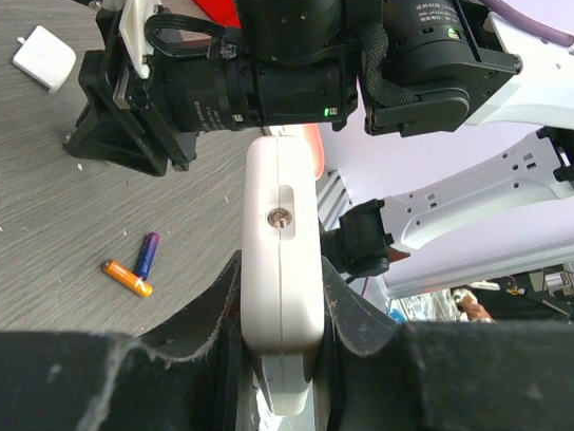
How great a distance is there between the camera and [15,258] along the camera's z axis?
258mm

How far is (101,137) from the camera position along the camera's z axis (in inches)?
11.23

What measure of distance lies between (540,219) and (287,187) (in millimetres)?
813

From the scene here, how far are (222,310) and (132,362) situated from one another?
0.184ft

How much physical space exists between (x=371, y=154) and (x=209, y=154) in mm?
442

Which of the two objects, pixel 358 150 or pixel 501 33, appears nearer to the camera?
pixel 501 33

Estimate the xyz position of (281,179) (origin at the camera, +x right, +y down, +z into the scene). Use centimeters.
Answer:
(-0.1, -0.8, 9.3)

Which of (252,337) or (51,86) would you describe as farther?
(51,86)

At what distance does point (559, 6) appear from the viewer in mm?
633

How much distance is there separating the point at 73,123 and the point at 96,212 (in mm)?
75

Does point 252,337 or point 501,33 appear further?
point 501,33

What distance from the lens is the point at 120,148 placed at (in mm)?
290

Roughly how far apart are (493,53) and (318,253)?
0.206 m

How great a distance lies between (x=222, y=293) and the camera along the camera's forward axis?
107 millimetres

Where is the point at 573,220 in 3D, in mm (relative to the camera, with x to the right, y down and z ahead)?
(520, 9, 738)

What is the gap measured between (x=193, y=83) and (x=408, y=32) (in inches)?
4.92

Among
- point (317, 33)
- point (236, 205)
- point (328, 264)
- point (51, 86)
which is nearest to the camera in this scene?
point (328, 264)

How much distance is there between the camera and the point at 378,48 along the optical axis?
8.26 inches

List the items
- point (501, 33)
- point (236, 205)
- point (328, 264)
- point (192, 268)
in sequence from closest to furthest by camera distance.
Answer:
point (328, 264) < point (501, 33) < point (192, 268) < point (236, 205)

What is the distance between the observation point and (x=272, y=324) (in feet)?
0.261

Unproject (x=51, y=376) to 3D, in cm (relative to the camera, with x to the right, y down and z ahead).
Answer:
(-1.8, 1.2, 3.2)

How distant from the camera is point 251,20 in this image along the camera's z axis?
0.624 feet

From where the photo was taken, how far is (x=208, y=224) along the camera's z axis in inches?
17.23
